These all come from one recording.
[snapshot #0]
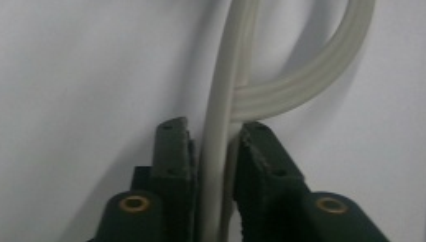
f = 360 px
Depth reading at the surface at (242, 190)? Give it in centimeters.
About 8.9 cm.
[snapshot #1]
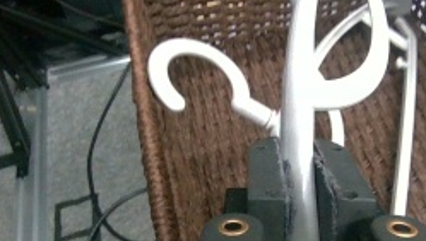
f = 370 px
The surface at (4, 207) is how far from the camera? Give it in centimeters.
About 107.8 cm.
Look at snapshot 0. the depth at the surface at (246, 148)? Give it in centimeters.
About 9.0 cm.
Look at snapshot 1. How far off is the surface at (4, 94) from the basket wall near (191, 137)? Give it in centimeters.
About 101.3 cm.
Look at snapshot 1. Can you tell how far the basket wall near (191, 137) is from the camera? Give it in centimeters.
About 31.3 cm.
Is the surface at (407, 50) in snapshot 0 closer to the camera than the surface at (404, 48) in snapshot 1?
Yes.
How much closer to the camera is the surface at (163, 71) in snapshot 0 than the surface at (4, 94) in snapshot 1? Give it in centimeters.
101.9 cm.
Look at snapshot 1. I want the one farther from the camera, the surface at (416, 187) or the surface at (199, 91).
The surface at (199, 91).
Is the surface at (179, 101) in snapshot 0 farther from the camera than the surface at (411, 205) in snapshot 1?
No.
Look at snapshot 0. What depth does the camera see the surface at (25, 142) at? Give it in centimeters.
About 11.0 cm.
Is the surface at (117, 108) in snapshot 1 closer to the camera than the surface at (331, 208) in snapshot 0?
No.
